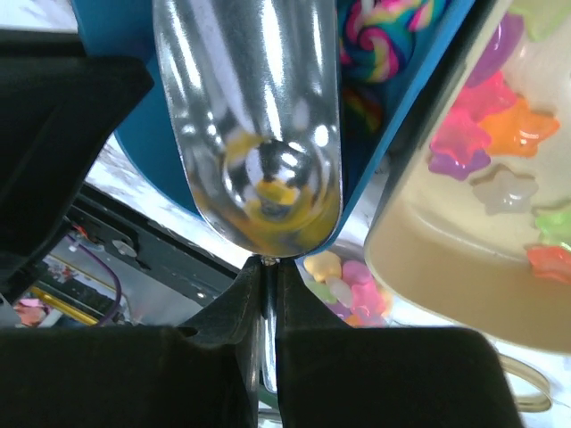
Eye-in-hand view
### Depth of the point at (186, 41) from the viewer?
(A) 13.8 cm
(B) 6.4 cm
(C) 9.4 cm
C

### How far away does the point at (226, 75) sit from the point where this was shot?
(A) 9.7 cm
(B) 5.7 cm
A

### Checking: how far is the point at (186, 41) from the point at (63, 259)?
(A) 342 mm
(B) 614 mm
B

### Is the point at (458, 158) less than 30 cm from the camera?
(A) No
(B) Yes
B

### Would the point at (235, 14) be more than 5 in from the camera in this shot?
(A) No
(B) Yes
A

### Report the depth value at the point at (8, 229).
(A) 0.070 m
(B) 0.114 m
B

